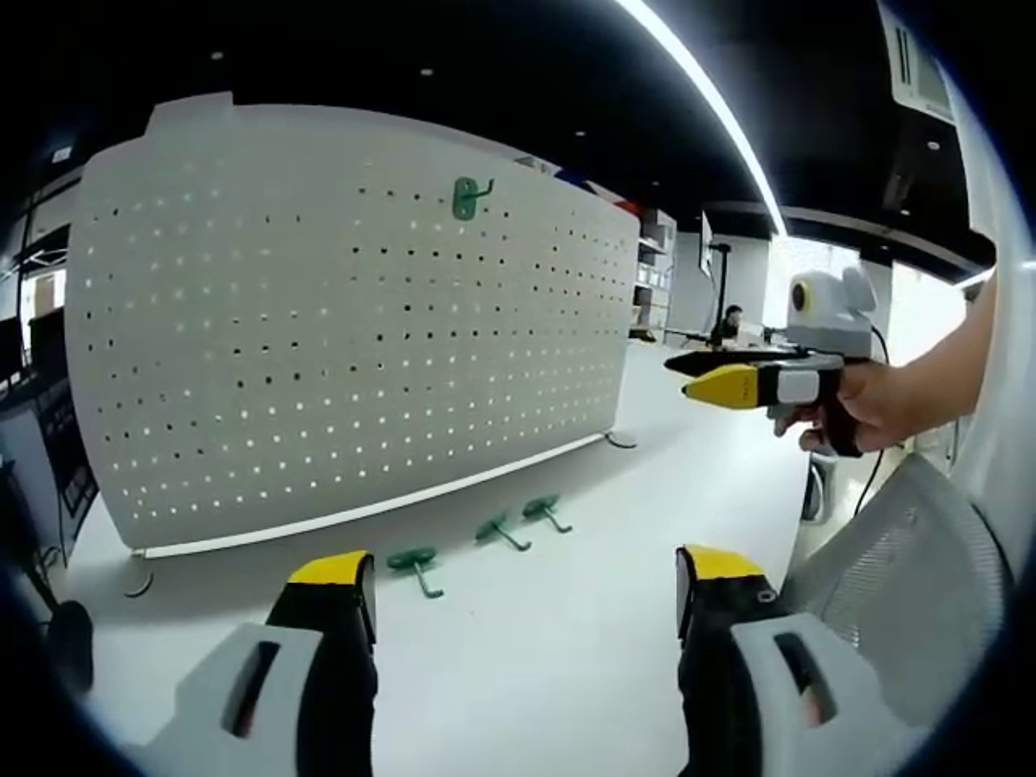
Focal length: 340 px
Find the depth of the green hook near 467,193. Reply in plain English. The depth of the green hook near 467,193 is 29.0 cm.
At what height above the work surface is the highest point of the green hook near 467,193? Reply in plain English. Measured up from the work surface, the highest point of the green hook near 467,193 is at 33.3 cm.
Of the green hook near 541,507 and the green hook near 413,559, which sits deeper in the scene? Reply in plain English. Of the two, the green hook near 541,507 and the green hook near 413,559, the farther is the green hook near 541,507.
